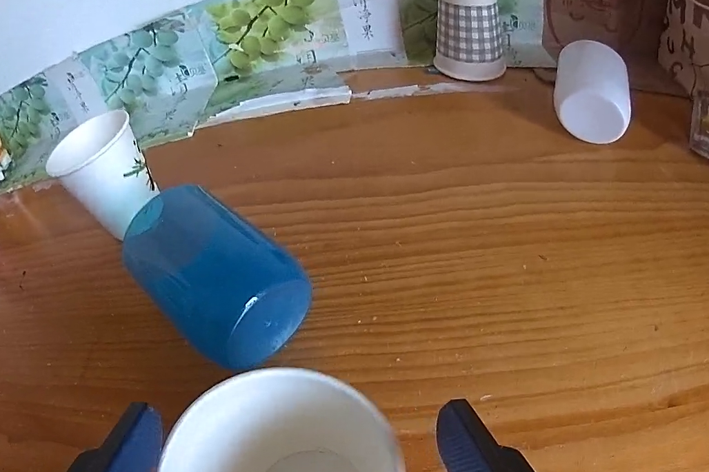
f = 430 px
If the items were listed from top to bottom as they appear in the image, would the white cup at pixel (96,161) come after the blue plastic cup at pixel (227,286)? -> No.
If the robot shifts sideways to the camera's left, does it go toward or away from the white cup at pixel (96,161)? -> Toward.
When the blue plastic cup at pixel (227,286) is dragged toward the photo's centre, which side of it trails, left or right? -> Left.
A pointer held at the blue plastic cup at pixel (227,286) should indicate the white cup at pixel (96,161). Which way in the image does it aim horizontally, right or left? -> Left.
